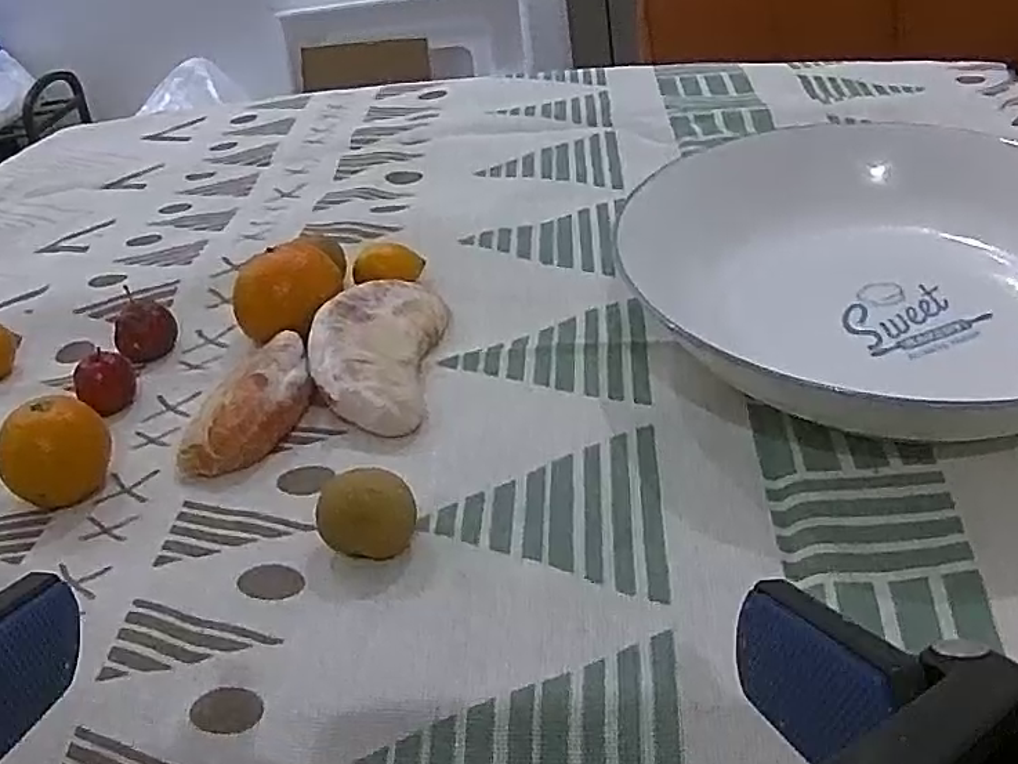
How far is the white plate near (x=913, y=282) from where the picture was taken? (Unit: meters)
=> about 0.358 m
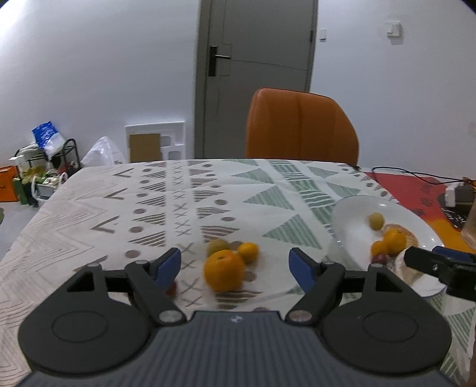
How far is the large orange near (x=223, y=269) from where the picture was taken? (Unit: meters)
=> about 0.203 m
